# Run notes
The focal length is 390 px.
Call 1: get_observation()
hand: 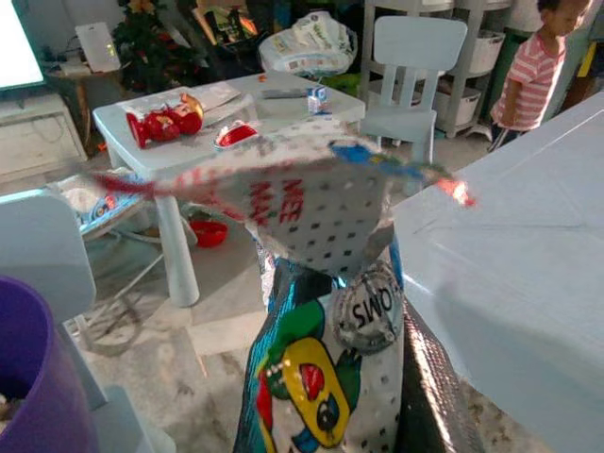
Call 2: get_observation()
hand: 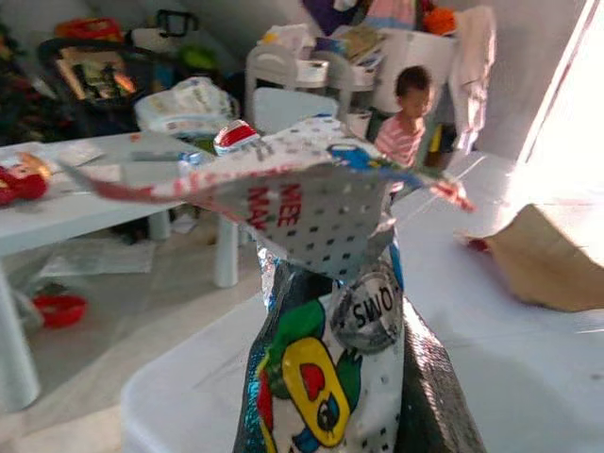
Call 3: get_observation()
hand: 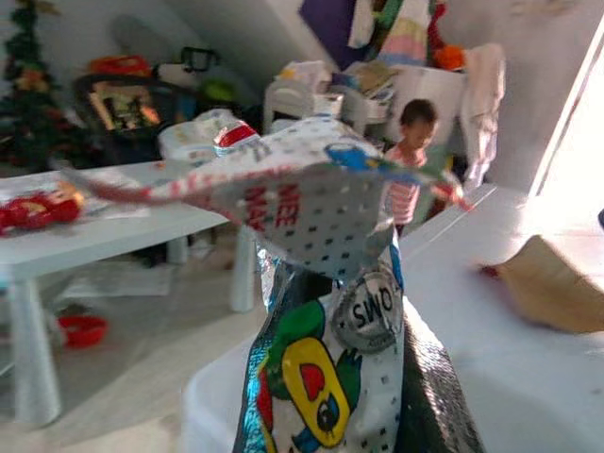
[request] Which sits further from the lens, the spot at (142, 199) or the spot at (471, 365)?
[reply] The spot at (471, 365)
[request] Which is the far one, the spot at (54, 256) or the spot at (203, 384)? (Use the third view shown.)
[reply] The spot at (54, 256)
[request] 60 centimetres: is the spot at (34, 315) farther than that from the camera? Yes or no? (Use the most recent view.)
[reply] Yes
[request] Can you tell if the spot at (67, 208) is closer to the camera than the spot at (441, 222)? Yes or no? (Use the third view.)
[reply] No
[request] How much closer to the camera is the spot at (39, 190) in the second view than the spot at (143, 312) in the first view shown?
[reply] 27.6 centimetres
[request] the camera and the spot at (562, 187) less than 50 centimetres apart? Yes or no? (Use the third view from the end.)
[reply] Yes
